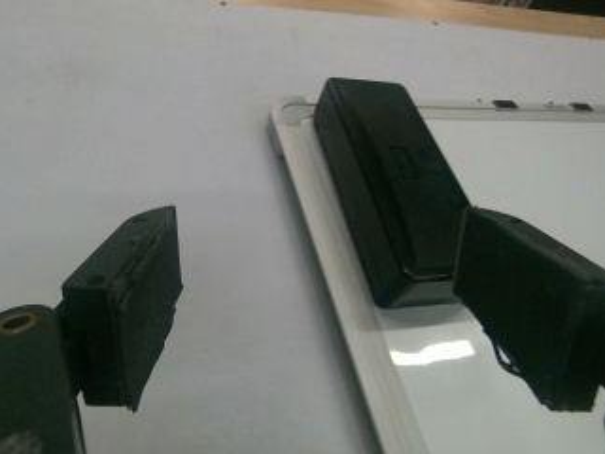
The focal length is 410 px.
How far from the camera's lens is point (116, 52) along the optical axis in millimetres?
250

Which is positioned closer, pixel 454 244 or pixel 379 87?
pixel 454 244

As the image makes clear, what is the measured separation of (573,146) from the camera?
0.972 ft

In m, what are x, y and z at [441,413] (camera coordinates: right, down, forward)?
(0.054, 0.073, 0.165)

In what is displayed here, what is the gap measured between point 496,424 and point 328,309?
80 millimetres

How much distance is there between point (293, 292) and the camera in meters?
0.183

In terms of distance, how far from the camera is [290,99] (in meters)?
0.243

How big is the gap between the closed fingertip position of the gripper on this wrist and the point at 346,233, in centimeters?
8.5

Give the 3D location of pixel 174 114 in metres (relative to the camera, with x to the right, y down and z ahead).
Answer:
(-0.073, -0.065, 0.230)

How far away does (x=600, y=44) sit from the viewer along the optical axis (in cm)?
46.1

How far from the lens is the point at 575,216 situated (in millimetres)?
254

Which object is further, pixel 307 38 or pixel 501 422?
pixel 307 38

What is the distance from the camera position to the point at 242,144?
0.229 metres

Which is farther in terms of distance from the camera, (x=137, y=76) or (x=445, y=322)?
(x=137, y=76)

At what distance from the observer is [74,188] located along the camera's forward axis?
0.606 feet

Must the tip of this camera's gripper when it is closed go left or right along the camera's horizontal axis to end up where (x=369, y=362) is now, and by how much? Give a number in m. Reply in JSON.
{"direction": "right", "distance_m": 0.023}

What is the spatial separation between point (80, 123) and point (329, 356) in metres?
0.172

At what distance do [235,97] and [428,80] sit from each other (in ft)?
0.519

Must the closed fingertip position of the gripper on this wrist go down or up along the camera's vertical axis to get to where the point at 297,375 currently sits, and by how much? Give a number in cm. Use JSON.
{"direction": "down", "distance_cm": 5.2}

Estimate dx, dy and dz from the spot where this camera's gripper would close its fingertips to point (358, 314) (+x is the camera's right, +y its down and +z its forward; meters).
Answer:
(0.020, 0.030, 0.060)

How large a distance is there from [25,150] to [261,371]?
15.4 centimetres

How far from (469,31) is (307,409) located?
1.267 feet

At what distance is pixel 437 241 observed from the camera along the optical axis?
17.1cm

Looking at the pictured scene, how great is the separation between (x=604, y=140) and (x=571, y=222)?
105mm

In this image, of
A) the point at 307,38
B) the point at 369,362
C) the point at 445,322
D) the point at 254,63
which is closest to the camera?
the point at 369,362

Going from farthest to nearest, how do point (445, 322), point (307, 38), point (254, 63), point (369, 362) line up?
point (307, 38) > point (254, 63) > point (445, 322) > point (369, 362)

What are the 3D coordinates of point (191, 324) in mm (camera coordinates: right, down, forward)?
(-45, 39, 162)
